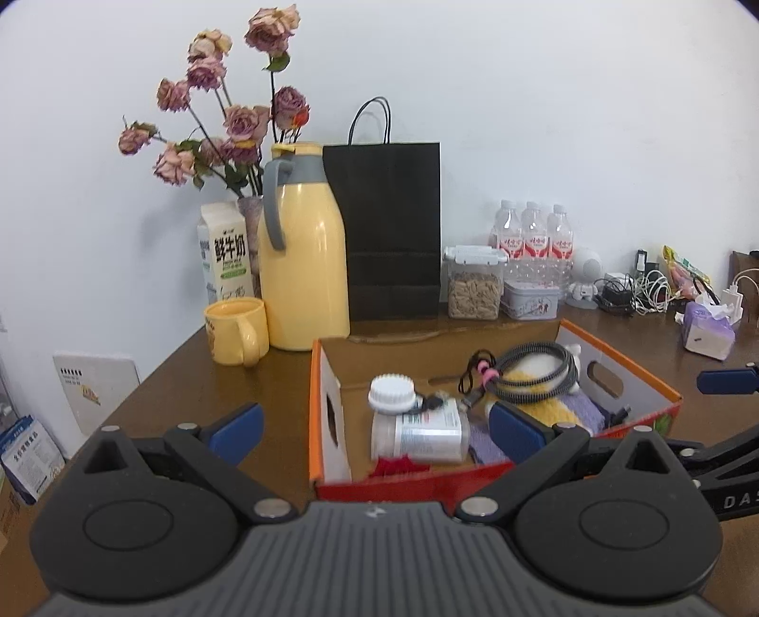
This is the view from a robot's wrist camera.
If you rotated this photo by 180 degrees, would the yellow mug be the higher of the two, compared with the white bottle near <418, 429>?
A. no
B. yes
A.
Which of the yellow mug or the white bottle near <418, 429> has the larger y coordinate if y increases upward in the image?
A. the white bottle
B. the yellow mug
B.
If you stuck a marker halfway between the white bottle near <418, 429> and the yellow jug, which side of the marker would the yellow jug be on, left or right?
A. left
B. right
A.
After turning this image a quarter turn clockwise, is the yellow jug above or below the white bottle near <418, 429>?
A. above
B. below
A.
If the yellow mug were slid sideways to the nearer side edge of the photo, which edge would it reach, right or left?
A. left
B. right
A.
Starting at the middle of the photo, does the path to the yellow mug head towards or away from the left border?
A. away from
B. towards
B.
